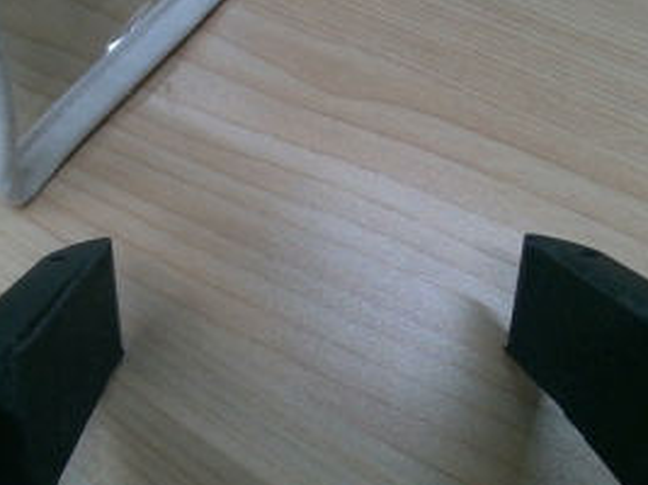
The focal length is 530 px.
When point (491,253) and point (37,10) are compared by camera distance, the farther is point (37,10).
Along the camera's viewing axis, point (54,265) is 7.4 centimetres out.
The distance between the lens and point (280,192) is 12.2 centimetres.
The depth of point (542,248) is 8.5 centimetres.
Measured point to point, point (620,282) and point (280,192) are 7.1 centimetres apart.
Measured point to point, point (37,10) and point (542,248) are 14.8 centimetres apart.
